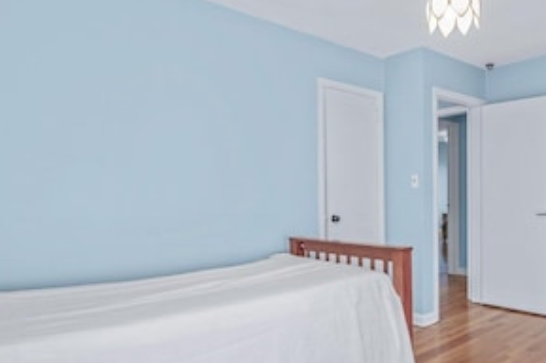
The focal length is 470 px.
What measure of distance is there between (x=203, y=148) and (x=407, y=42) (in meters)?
1.84

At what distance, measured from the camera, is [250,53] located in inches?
129

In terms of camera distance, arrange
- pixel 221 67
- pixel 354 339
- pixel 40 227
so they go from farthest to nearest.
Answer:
pixel 221 67
pixel 40 227
pixel 354 339

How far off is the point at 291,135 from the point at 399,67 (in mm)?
1234

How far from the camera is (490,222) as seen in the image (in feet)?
13.2

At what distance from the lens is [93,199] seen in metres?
2.68

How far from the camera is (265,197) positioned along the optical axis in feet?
10.8

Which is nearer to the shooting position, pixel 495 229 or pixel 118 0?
pixel 118 0

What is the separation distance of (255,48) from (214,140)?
0.73 metres

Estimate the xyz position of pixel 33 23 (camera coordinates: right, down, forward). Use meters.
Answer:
(-1.08, -0.74, 2.58)

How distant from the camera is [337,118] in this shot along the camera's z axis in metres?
3.70

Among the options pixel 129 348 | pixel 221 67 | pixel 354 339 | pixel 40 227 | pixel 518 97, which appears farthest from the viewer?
pixel 518 97

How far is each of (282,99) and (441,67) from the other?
4.89ft

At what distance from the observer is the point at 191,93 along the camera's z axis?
302cm

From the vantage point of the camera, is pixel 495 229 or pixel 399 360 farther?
pixel 495 229

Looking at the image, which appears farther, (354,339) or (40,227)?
(40,227)

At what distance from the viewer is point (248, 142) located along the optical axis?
3236 mm

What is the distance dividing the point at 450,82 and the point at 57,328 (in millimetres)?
3462

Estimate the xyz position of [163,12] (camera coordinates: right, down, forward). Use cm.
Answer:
(-57, -96, 296)

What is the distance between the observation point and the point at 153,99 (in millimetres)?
2880

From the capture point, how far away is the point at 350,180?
375 cm

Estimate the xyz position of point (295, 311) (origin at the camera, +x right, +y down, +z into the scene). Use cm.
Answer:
(12, 56, 199)

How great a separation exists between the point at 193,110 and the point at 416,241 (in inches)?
78.3
